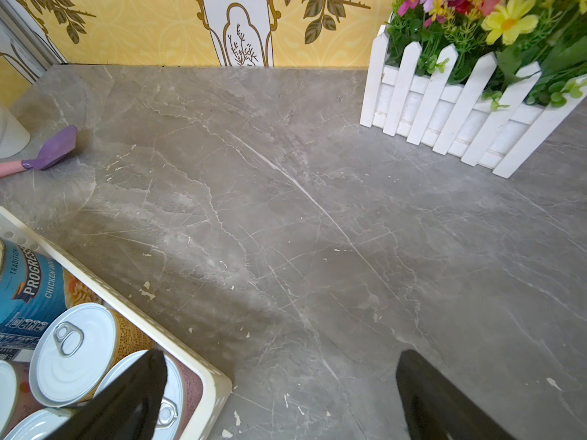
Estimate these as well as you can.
Q: how far are the fingertips from the white picket flower box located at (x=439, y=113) in cm? A rough figure will do. Don't use digits.
Answer: thirty-four centimetres
